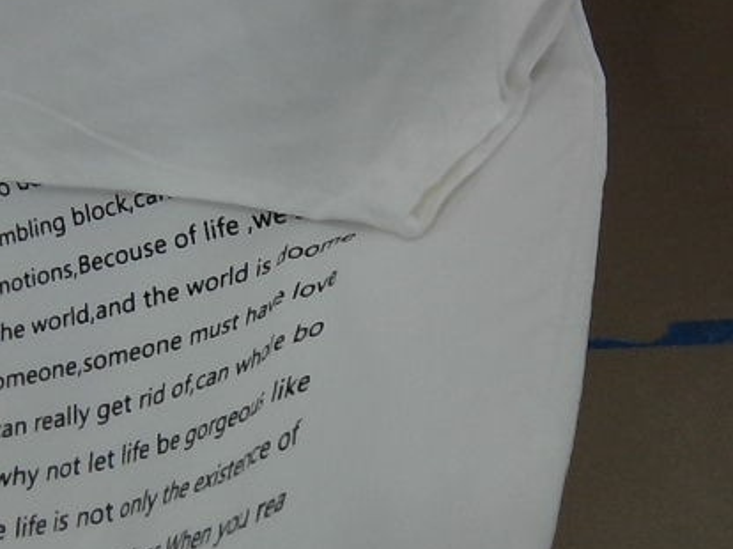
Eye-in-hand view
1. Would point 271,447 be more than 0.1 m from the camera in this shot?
yes
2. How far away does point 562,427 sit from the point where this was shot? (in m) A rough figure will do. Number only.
0.21
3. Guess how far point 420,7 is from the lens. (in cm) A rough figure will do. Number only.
26
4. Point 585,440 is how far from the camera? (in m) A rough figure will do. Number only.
0.34
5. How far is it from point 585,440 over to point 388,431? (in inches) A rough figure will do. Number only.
6
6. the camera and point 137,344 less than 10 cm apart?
no
